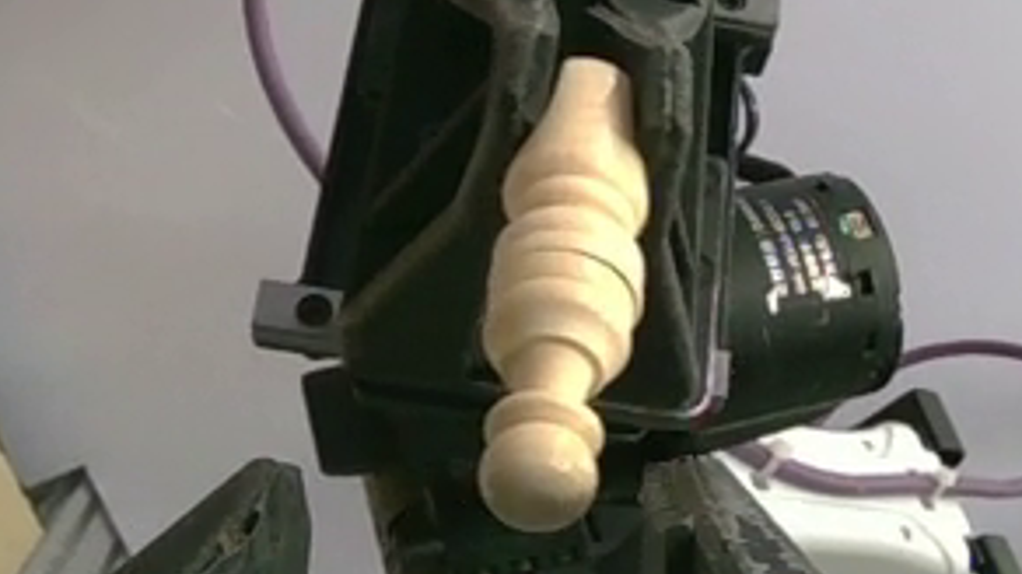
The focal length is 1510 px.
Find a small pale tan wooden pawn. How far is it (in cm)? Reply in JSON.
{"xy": [565, 264], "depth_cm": 15.7}
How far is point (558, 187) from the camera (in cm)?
16.6
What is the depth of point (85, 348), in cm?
83.8
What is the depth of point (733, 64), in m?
0.289
